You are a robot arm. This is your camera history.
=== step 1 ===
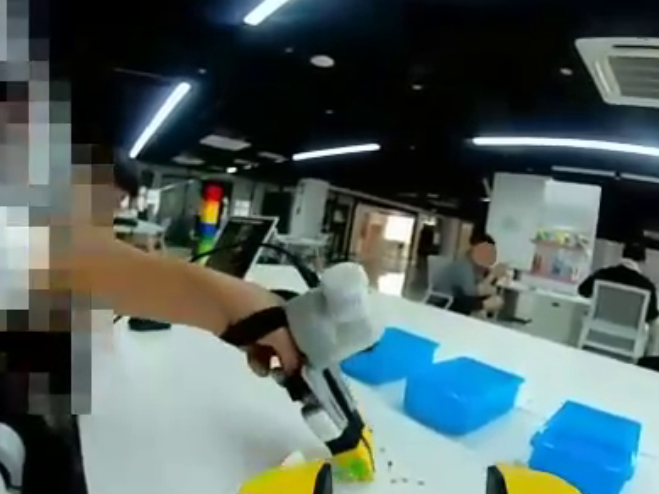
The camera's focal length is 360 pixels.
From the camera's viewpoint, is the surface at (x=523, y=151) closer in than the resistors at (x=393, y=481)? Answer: Nope
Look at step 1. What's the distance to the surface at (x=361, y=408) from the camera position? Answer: 43 cm
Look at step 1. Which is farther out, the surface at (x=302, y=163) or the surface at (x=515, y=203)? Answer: The surface at (x=302, y=163)
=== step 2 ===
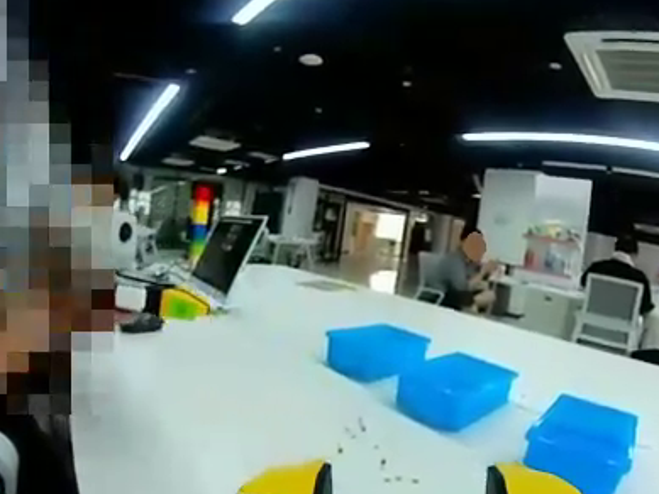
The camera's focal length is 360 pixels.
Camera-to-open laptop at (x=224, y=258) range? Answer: 98 cm
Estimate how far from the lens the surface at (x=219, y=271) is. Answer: 96 cm
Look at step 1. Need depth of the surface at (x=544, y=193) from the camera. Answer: 362 cm
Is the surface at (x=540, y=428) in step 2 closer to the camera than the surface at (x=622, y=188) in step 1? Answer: Yep
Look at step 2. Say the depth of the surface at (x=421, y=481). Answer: 27 cm
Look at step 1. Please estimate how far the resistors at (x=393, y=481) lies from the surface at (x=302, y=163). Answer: 505 cm
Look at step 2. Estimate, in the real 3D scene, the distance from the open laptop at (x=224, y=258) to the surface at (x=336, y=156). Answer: 410 cm
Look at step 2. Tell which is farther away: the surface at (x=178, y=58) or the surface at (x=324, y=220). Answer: The surface at (x=324, y=220)
